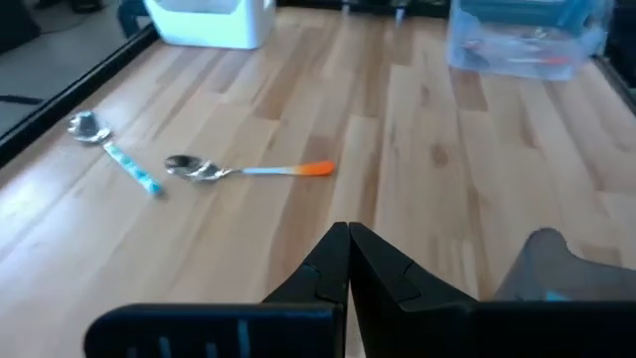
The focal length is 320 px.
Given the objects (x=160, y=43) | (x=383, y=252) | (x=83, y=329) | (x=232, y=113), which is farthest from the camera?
(x=160, y=43)

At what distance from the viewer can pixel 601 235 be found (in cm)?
28.9

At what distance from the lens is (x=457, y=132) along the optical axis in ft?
1.27

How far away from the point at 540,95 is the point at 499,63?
76 mm

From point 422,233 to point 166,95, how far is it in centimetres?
37.7

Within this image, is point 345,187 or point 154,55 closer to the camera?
point 345,187

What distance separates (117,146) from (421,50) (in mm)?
468

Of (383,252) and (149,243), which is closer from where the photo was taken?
(383,252)

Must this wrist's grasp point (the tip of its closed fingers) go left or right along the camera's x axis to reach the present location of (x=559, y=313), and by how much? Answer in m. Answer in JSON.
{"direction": "right", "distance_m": 0.016}

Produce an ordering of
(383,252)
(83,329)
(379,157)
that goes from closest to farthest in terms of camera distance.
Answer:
(383,252), (83,329), (379,157)

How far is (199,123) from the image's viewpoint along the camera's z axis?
0.40 metres

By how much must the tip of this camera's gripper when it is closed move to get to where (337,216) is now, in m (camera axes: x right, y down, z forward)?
(0.006, 0.013, 0.195)

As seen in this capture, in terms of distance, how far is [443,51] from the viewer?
1.730 ft

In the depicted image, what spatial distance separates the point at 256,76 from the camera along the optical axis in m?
0.48

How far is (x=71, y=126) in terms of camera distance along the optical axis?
1.236 ft

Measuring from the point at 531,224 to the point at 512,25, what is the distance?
43.5cm

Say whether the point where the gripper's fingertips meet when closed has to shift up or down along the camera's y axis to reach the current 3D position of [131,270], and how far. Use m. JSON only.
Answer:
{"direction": "down", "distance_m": 0.055}

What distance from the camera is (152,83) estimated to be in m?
0.47

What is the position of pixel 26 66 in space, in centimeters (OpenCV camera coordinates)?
(-210.9, -83.2, 229.0)

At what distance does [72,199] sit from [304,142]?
0.24 metres

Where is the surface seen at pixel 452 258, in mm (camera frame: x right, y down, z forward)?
(113, 65, 275)

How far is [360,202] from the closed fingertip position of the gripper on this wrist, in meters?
0.21

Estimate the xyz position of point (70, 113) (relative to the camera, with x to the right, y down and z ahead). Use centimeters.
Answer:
(-32.6, -8.9, 41.5)

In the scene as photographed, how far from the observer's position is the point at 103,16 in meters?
2.87

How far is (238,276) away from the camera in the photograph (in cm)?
26.3

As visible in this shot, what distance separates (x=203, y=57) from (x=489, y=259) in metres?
0.49

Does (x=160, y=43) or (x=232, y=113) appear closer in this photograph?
(x=232, y=113)
